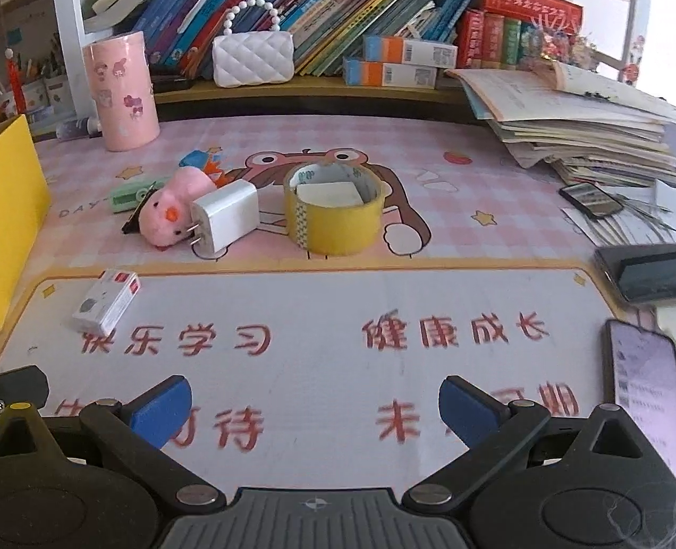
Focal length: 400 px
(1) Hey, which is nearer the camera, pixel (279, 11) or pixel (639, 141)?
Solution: pixel (639, 141)
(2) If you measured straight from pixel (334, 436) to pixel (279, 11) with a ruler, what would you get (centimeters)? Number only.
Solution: 60.9
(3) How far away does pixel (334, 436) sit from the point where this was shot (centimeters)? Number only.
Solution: 20.3
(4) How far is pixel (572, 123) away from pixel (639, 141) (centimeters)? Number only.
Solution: 10.8
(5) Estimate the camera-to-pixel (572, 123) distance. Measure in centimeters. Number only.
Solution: 40.4
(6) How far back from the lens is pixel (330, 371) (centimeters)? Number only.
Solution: 23.5
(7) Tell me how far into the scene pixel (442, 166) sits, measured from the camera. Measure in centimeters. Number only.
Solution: 45.5
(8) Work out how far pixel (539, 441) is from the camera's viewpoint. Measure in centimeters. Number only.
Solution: 7.7
